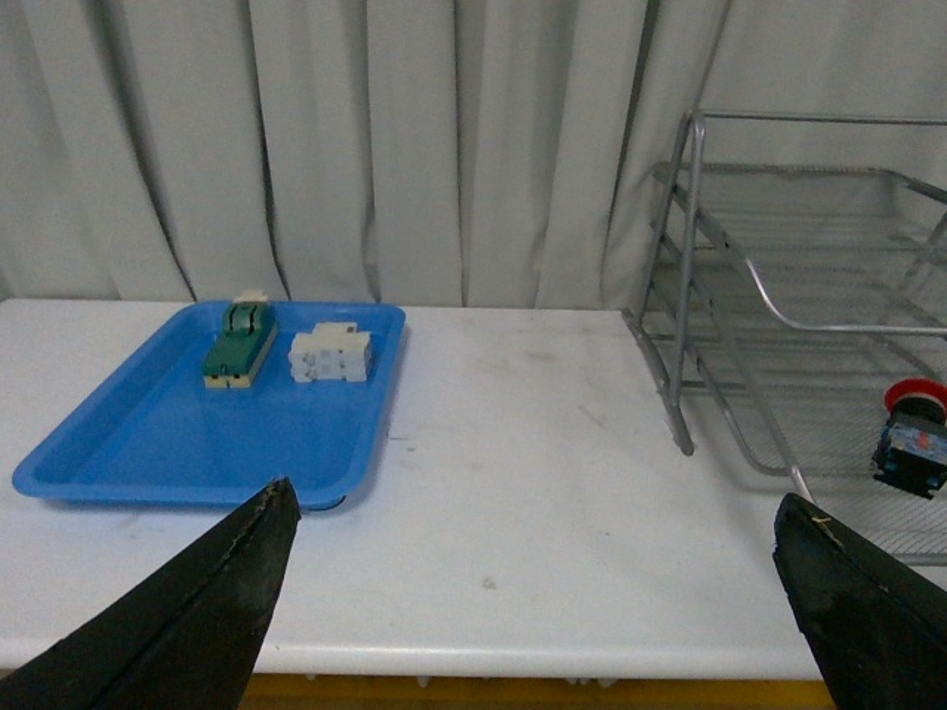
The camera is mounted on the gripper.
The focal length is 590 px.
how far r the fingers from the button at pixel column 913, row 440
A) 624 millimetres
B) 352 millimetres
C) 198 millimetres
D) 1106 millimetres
B) 352 millimetres
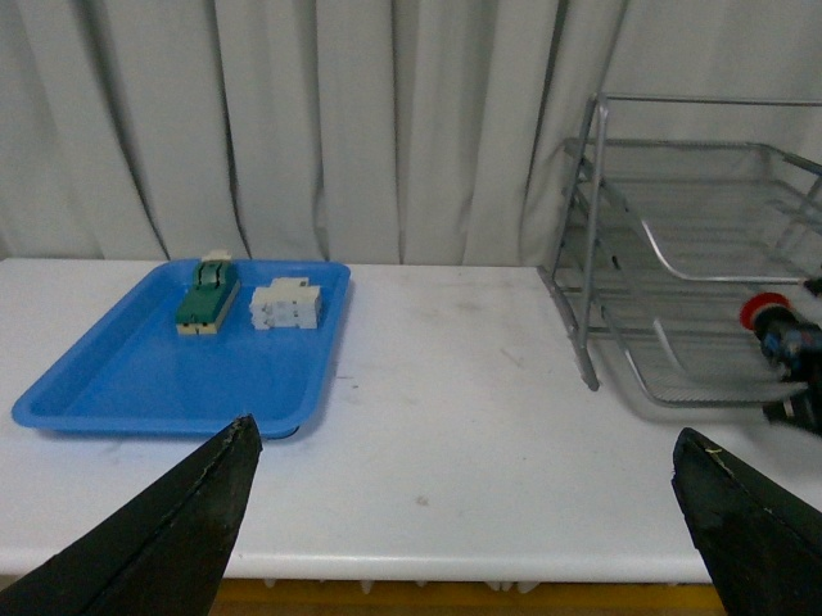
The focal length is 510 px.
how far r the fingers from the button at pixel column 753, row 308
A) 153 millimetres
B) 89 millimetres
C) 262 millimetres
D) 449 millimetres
D) 449 millimetres
